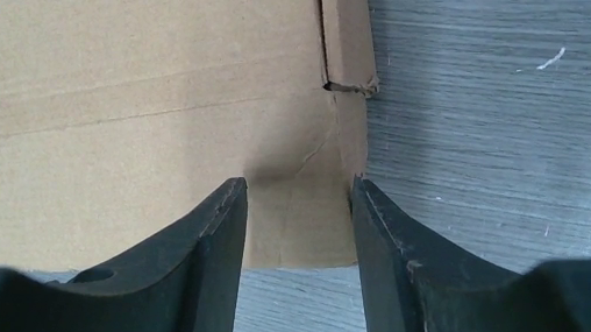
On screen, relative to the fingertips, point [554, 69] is higher.
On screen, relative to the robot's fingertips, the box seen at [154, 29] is higher.
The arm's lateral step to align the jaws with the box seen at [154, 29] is 53 mm left.
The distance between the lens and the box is 171 mm.
